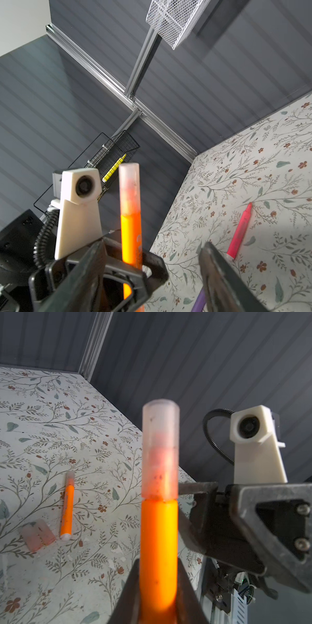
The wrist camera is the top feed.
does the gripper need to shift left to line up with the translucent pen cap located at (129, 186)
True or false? true
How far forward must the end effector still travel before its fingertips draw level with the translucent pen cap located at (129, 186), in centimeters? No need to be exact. It's 4 centimeters.
